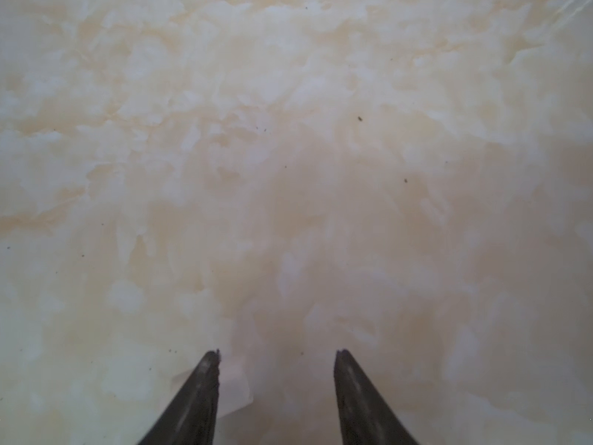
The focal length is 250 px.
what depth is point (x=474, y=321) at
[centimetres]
12.1 centimetres
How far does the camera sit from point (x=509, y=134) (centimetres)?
14.3 centimetres
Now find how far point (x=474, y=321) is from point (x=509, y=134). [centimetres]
9.5 centimetres
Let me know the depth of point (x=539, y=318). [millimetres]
124 millimetres
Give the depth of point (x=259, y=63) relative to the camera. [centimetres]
14.1 centimetres
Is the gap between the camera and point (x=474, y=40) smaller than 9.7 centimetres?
No
